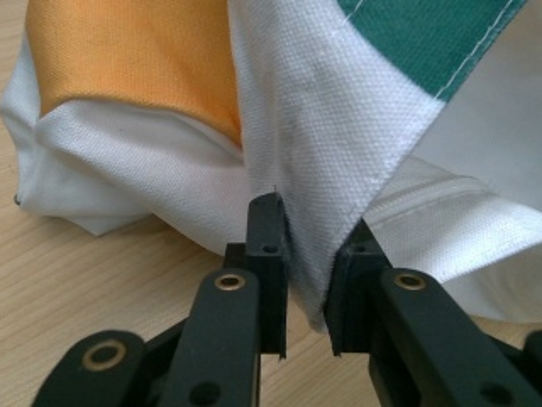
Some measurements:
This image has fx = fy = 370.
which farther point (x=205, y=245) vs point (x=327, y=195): Point (x=205, y=245).
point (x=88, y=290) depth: 0.176 metres.
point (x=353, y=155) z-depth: 0.069 metres.
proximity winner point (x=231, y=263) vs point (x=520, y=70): Point (x=231, y=263).
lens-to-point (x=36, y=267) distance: 0.182 metres.
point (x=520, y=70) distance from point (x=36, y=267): 0.330 metres.
